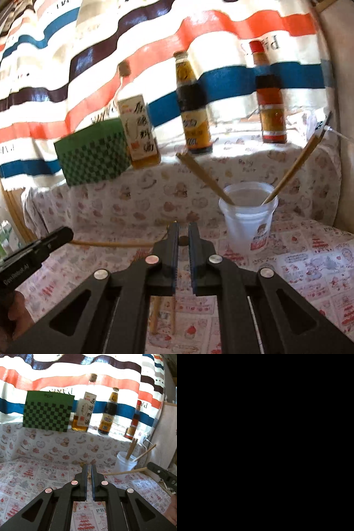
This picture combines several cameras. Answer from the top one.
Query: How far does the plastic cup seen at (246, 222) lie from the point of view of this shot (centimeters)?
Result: 22.0 centimeters.
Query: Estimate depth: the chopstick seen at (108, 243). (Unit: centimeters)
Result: 35.2 centimeters.
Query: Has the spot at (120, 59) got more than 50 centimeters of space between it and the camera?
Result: no
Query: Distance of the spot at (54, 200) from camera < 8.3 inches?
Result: no
